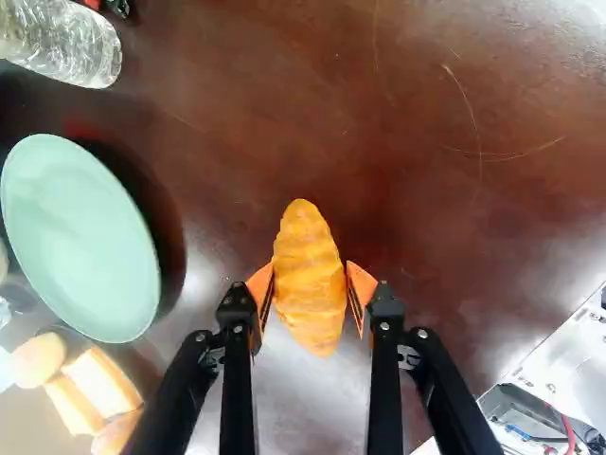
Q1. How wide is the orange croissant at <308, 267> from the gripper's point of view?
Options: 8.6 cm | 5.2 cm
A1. 5.2 cm

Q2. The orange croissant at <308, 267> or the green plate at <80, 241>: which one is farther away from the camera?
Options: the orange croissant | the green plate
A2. the green plate

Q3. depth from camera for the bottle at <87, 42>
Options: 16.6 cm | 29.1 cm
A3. 16.6 cm

